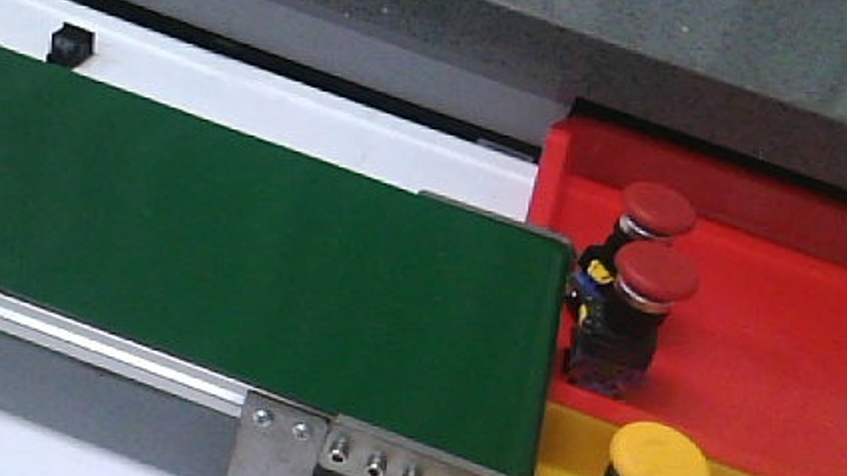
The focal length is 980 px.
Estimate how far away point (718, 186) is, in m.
0.60
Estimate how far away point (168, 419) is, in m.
0.43
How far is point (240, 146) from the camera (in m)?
0.46
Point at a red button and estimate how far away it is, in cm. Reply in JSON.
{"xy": [658, 210], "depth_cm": 47.9}
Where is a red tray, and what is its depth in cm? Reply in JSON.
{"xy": [800, 365], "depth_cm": 53.5}
